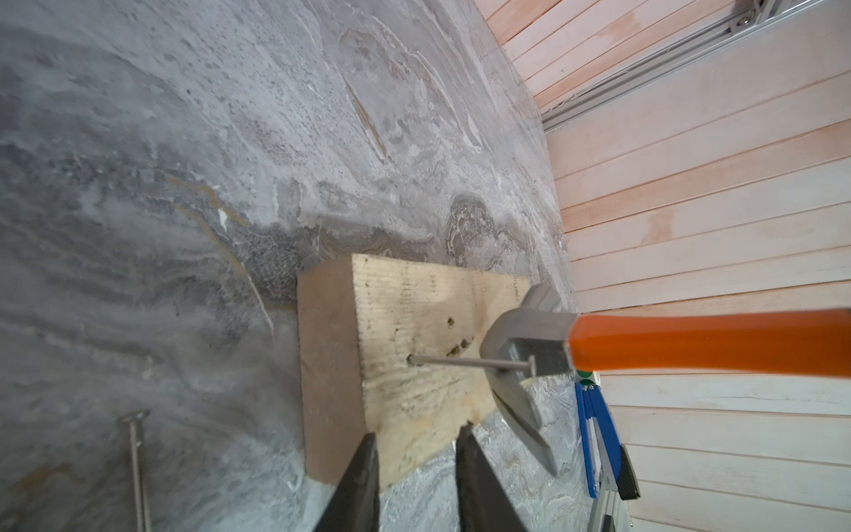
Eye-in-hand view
Could you work out the full three-part move from my fingertips to the wooden block @ [382, 309], in mm? Leave out the unit. Positive means right and down and forward.
Answer: -14, -24, 34
